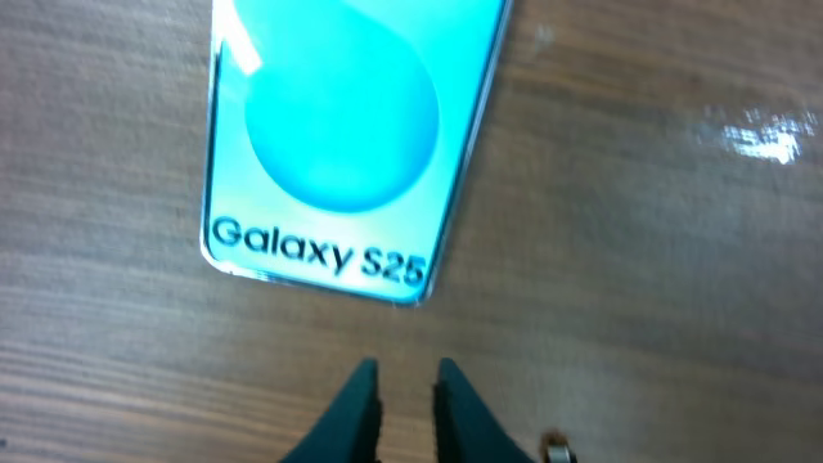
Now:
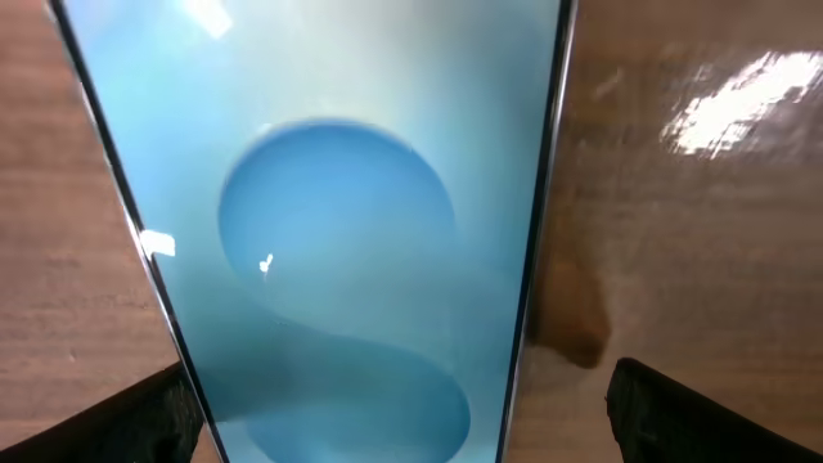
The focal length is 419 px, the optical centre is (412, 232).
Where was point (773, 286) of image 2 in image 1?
[680, 228]
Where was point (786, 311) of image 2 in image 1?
[690, 252]
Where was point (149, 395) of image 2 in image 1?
on the gripper
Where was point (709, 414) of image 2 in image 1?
on the gripper
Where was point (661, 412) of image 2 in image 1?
on the gripper
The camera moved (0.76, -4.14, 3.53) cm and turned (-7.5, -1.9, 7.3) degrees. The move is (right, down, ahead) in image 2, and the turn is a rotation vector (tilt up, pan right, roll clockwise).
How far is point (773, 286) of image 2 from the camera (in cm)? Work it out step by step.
Same point in image 1: (680, 228)
Lens distortion: small
Corrected for the turn = (680, 228) rotated by (7.5, 1.9, -7.3) degrees = (698, 136)
Disparity in y = 136 - 286 = -150 px
Pixels from centre = 136 - 232 = -96 px
Depth = (focal length * move down - pixels from centre * move ahead) / disparity = (419 * (-4.14) - (-96) * 3.53) / (-150) = (-1734.66 - (-338.88)) / (-150) = -1395.78 / (-150) = 9.3 cm
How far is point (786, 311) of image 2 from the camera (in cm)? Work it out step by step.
Same point in image 1: (690, 252)
Lens distortion: small
Corrected for the turn = (690, 252) rotated by (7.5, 1.9, -7.3) degrees = (710, 159)
Disparity in y = 159 - 311 = -152 px
Pixels from centre = 159 - 232 = -73 px
Depth = (focal length * move down - pixels from centre * move ahead) / disparity = (419 * (-4.14) - (-73) * 3.53) / (-152) = (-1734.66 - (-257.69)) / (-152) = -1476.97 / (-152) = 9.7 cm
